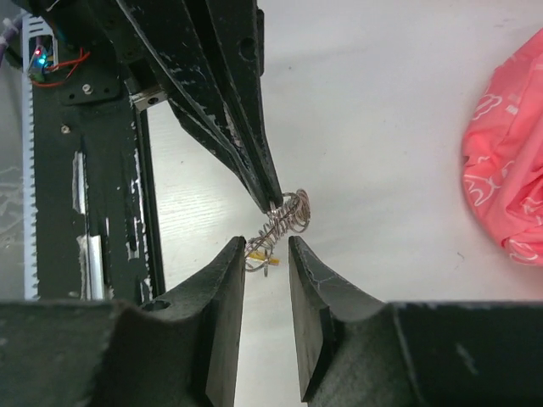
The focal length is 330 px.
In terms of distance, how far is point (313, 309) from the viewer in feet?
0.234

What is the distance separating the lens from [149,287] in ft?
1.098

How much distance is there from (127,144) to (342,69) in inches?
10.43

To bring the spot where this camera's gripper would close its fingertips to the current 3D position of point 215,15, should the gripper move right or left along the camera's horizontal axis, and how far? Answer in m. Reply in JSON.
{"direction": "left", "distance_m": 0.019}

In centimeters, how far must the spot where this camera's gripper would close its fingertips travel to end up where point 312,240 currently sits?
20.3

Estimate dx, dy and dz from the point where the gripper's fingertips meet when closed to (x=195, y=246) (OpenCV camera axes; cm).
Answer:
(-7.7, 2.7, 19.6)

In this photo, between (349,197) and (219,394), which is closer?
(219,394)

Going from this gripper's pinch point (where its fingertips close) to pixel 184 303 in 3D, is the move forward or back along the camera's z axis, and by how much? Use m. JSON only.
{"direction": "back", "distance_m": 0.074}

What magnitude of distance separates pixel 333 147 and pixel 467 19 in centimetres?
24.6

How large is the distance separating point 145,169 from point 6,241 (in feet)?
0.526

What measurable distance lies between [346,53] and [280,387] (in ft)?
1.235

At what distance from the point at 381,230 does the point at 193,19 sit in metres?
0.282

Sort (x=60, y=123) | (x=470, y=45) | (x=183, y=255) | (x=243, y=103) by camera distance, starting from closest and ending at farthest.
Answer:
(x=243, y=103) < (x=183, y=255) < (x=60, y=123) < (x=470, y=45)

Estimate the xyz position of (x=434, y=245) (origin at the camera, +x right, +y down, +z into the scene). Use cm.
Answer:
(17.1, 4.3, 34.4)

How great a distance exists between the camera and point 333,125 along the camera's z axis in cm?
37.6

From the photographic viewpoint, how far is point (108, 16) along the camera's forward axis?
126 mm

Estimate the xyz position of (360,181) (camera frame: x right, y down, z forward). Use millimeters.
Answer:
(97, -26, 361)

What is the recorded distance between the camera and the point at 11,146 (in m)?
0.370

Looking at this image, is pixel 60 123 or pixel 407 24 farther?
pixel 407 24

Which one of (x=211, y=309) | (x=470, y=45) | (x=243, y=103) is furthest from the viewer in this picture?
(x=470, y=45)

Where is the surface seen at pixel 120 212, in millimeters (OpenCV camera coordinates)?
(-162, 8, 353)

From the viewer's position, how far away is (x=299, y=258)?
11.4 centimetres

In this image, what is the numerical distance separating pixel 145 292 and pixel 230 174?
151 mm

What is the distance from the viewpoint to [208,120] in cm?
14.6

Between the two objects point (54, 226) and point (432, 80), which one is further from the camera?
point (432, 80)

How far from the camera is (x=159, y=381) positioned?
0.139 ft

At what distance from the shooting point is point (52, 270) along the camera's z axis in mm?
336
